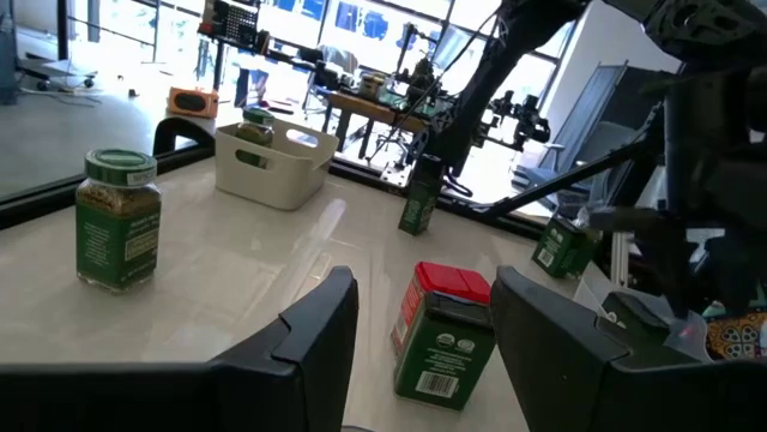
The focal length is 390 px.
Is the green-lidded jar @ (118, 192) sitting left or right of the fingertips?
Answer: left
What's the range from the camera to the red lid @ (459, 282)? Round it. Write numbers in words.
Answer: thirty-three centimetres
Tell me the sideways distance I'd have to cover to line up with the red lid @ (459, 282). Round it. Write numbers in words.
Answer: right: five centimetres
